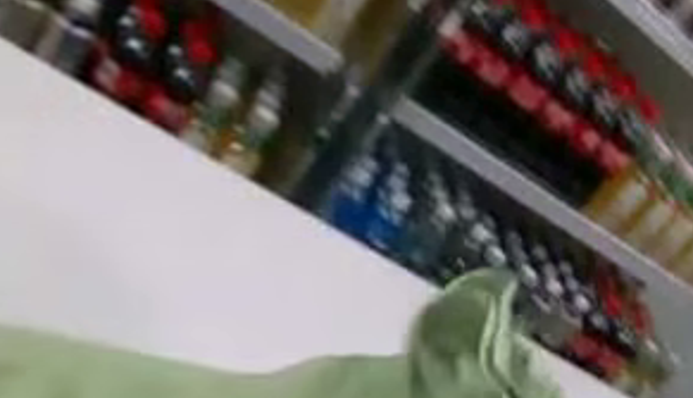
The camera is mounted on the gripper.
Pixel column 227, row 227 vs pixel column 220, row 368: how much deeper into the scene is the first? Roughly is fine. 11 centimetres
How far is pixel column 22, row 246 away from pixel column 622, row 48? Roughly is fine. 142 centimetres
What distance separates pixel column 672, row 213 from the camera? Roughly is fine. 142 centimetres
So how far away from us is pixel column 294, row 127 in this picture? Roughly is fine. 128 centimetres
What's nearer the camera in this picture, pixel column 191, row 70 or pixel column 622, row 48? Pixel column 191, row 70
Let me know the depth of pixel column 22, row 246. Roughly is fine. 37 centimetres
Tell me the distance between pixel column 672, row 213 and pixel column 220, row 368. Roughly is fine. 124 centimetres
